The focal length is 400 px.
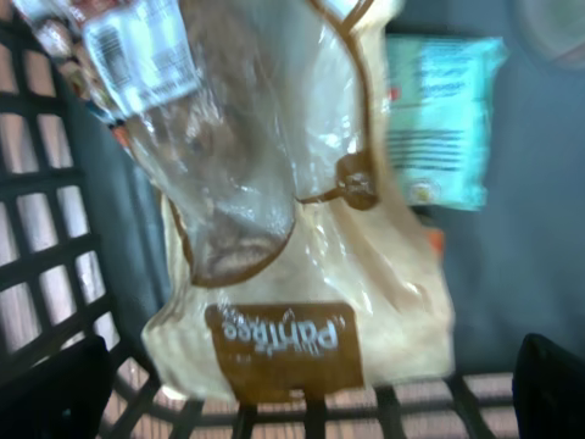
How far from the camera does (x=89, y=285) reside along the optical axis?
0.670ft

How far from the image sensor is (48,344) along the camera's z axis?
0.575 ft

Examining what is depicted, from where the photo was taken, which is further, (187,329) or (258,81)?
(187,329)

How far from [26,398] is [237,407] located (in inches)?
6.18

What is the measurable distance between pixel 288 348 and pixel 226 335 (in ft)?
0.097

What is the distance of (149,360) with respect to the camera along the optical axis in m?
0.227

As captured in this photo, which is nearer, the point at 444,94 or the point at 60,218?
the point at 444,94

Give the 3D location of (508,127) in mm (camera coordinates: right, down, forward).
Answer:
(106, -45, 195)

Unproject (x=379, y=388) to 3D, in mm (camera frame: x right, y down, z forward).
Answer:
(45, 87, 203)

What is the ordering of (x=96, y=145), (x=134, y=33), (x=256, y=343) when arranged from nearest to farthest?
(x=134, y=33) < (x=256, y=343) < (x=96, y=145)

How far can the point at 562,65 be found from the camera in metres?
0.186

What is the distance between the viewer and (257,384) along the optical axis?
0.195 m

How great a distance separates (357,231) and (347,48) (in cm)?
7.3

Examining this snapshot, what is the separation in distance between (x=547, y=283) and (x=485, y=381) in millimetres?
61

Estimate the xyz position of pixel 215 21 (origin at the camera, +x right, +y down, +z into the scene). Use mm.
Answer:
(-31, -78, 155)

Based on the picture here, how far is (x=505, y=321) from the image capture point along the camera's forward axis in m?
0.214

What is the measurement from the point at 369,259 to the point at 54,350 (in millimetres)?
148

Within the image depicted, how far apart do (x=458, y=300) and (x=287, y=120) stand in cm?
13.6

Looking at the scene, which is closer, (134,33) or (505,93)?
(134,33)

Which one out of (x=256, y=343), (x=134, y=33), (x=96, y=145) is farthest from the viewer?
(x=96, y=145)

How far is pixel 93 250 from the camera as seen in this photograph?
0.210m

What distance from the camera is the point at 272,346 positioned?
18.0 cm

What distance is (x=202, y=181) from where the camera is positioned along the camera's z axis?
0.175 m
